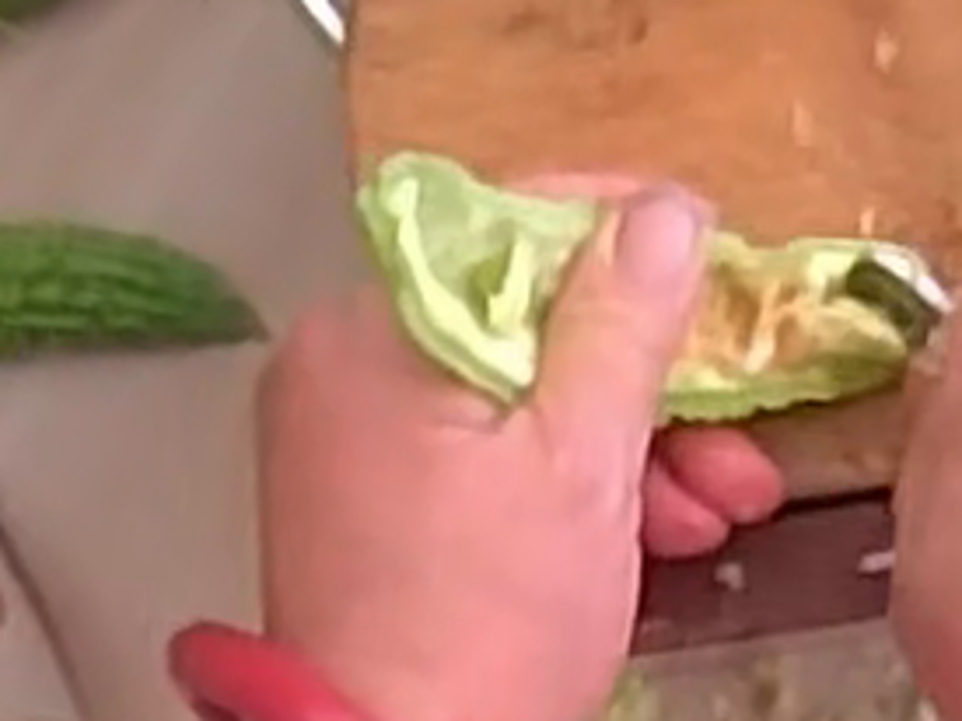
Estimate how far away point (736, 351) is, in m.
0.386
